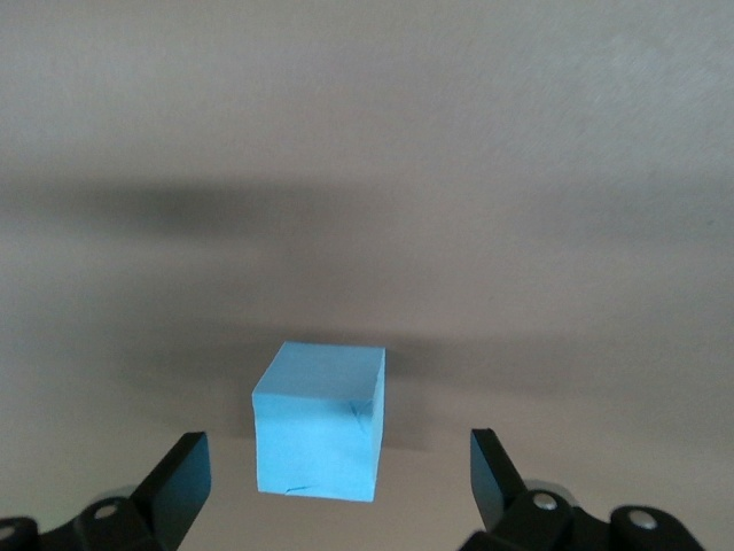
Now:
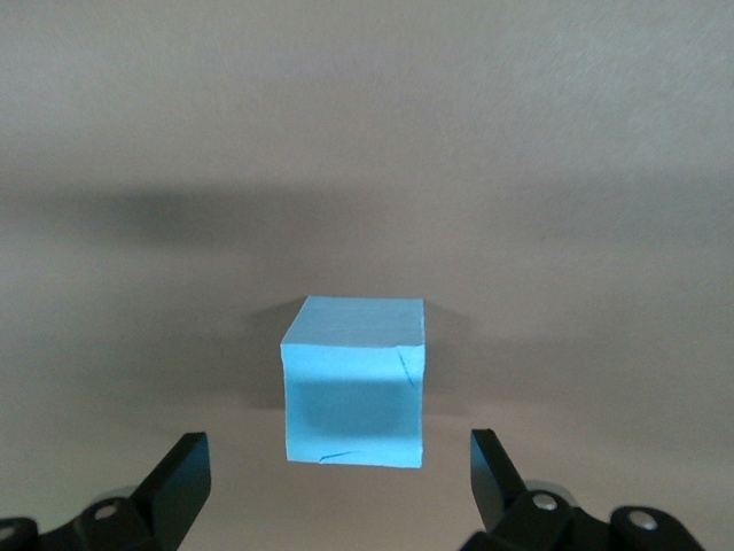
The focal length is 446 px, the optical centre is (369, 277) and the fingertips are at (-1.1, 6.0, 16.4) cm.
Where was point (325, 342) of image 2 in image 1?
[289, 392]
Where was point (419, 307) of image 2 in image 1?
[380, 356]
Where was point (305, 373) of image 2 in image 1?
[272, 418]
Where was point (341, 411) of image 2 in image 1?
[303, 451]
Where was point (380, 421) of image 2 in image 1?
[336, 461]
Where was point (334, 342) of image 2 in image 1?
[297, 393]
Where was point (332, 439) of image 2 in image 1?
[296, 474]
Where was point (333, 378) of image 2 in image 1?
[296, 423]
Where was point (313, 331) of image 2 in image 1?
[282, 380]
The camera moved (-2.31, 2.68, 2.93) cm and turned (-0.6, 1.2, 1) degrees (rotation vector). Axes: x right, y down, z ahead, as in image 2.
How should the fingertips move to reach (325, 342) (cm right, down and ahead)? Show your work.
In image 1: (289, 392)
Lens distortion: small
Without the rotation = (289, 392) rotated by (0.6, -1.2, -1) degrees = (282, 389)
Shift in y = 389 − 342 = 47 px
Pixels from centre = 389 − 277 = 112 px
Depth = (focal length × move down − pixels from centre × move ahead) / shift = (446 × 2.68 − 112 × 2.93) / 47 = (1195.28 − 328.16) / 47 = 867.12 / 47 = 18.4 cm
Right of the camera = (x − centre x) × depth / focal length = (325 − 369) × 18.4 / 446 = -1.8 cm
Down from the camera = (y − centre y) × depth / focal length = (342 − 277) × 18.4 / 446 = 2.7 cm
Offset = (right, down, depth) − fingertips = (-1.8, 2.7, 18.4) − (-1.1, 6.0, 16.4) = (-0.7, -3.3, 2.0) cm
Would closing now pinch that exact spot? no
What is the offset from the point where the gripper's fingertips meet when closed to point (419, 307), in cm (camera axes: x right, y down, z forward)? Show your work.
In image 1: (380, 356)
Lens distortion: small
Without the rotation = (380, 356) rotated by (0.6, -1.2, -1) degrees = (372, 351)
Shift in x = 372 − 419 = -47 px
Pixels from centre = 372 − 369 = 3 px
Depth = (focal length × move right − pixels from centre × move ahead) / shift = (446 × (-2.31) − 3 × 2.93) / (-47) = (-1030.26 − 8.79) / (-47) = -1039.05 / (-47) = 22.1 cm
Right of the camera = (x − centre x) × depth / focal length = (419 − 369) × 22.1 / 446 = 2.5 cm
Down from the camera = (y − centre y) × depth / focal length = (307 − 277) × 22.1 / 446 = 1.5 cm
Offset = (right, down, depth) − fingertips = (2.5, 1.5, 22.1) − (-1.1, 6.0, 16.4) = (3.6, -4.5, 5.7) cm
Would closing now pinch that exact spot? no
